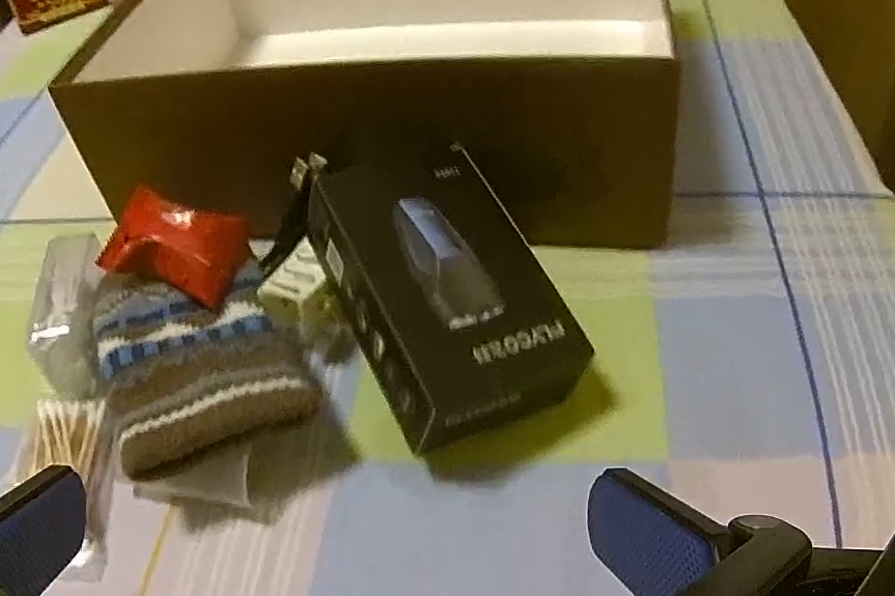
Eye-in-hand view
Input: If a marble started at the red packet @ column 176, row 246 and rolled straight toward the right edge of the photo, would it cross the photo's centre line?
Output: Yes
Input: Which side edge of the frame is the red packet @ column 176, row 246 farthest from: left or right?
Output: Right
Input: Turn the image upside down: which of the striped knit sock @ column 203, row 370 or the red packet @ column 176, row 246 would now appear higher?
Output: The striped knit sock
